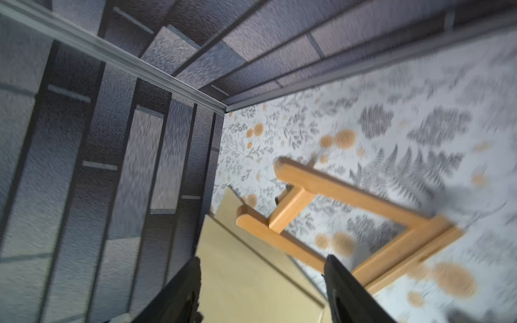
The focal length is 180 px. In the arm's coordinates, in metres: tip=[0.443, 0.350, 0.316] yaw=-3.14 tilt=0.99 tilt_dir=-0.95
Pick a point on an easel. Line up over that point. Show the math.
Easel: at (428, 234)
Going straight down, the gripper lands at: (378, 235)
Gap right in the image ≈ 0.066 m
Gap up in the image ≈ 0.007 m
Image right, in the arm's axes = (cos(yaw), sin(yaw)) = (cos(-3.14), sin(-3.14)) = (-1.000, -0.002)
Image up, in the arm's axes = (-sin(yaw), cos(yaw)) = (0.002, -1.000)
Move = gap right × image right + gap up × image up = 0.066 × (-1.000, -0.002) + 0.007 × (0.002, -1.000) = (-0.066, -0.007) m
New position = tip + move = (0.443, 0.350) + (-0.066, -0.007) = (0.377, 0.343) m
Distance to move = √((-0.066)² + (-0.007)²) = 0.066 m
Lined up to begin with (within 0.02 m)? 0.066 ≥ 0.02, so no
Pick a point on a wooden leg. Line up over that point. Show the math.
Wooden leg: at (252, 221)
Going straight down, the gripper lands at: (378, 235)
Gap right in the image ≈ -0.070 m
Gap up in the image ≈ 0.020 m
Image right, in the arm's axes = (cos(yaw), sin(yaw)) = (cos(-3.14), sin(-3.14)) = (-1.000, -0.002)
Image up, in the arm's axes = (-sin(yaw), cos(yaw)) = (0.002, -1.000)
Move = gap right × image right + gap up × image up = -0.070 × (-1.000, -0.002) + 0.020 × (0.002, -1.000) = (0.070, -0.020) m
New position = tip + move = (0.443, 0.350) + (0.070, -0.020) = (0.513, 0.330) m
Distance to move = √(0.070² + (-0.020)²) = 0.073 m
Lined up to begin with (within 0.02 m)? 0.073 ≥ 0.02, so no
